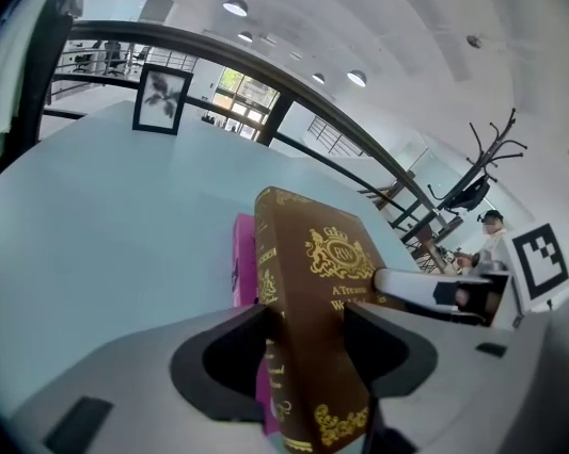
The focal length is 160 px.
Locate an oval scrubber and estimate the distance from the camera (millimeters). I can't spot any oval scrubber.
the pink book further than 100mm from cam yes
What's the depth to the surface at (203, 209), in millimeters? approximately 237mm
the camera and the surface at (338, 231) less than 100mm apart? no
